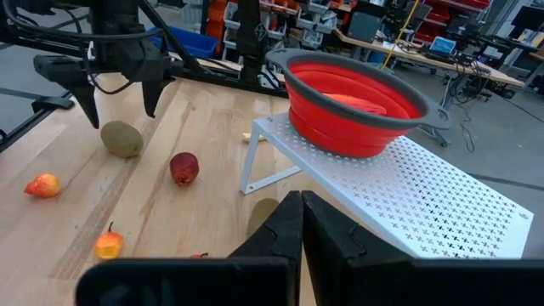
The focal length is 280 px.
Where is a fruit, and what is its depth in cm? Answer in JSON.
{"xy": [184, 169], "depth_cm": 41.4}
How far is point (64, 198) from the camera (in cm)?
36.4
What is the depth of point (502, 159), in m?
2.877
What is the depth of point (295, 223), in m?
0.074
